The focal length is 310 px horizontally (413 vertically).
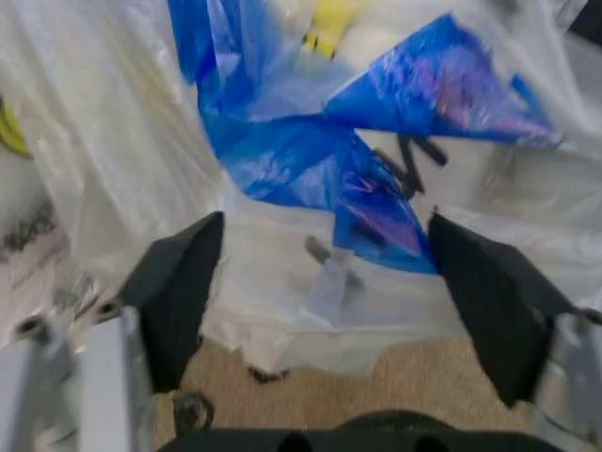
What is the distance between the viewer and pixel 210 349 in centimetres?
50.0

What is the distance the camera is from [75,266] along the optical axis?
0.839 ft

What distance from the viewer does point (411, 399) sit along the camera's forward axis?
49.1 cm

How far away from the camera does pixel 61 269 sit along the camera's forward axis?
0.248 metres

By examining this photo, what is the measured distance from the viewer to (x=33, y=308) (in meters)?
0.245

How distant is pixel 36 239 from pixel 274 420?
14.37 inches

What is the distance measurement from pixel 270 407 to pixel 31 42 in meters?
0.438

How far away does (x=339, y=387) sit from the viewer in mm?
497

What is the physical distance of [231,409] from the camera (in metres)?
0.473

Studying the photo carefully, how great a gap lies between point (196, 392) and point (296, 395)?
0.159 metres

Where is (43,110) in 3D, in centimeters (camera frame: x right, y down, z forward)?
(-15.8, -5.4, 18.6)

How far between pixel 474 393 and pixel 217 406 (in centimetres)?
41.5

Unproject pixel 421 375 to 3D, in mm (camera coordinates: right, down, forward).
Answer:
(203, 184, 506)

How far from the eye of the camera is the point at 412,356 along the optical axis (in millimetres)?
517

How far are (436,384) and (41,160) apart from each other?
54.8 centimetres

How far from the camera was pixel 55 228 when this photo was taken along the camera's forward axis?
0.757ft

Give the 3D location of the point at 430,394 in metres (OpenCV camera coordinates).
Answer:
(0.213, 0.203, 0.496)
